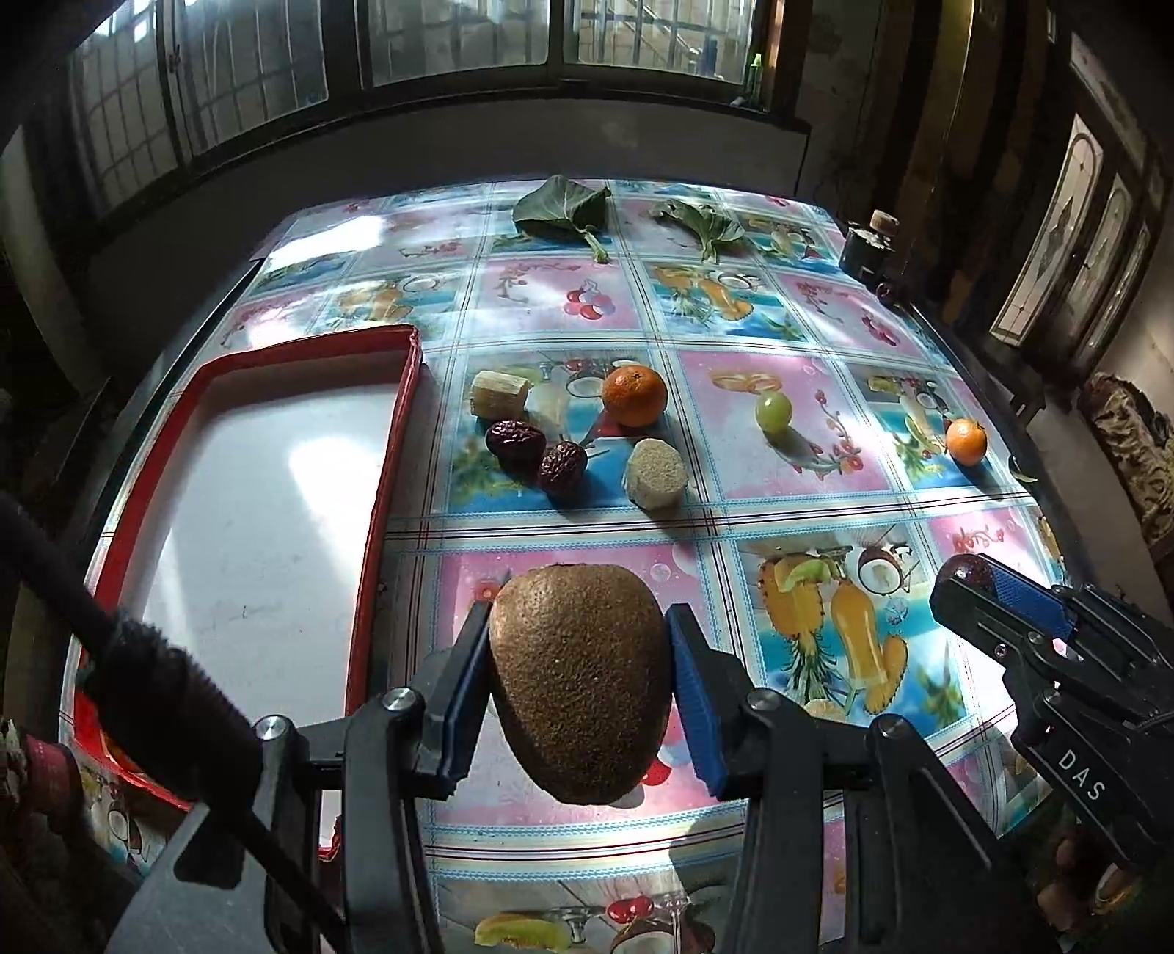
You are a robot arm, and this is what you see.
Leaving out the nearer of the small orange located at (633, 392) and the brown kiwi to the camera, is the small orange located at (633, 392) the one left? yes
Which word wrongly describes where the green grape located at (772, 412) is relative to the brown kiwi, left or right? left
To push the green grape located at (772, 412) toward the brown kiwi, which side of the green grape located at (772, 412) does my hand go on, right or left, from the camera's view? right
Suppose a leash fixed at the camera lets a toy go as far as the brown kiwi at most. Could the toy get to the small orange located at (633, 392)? no
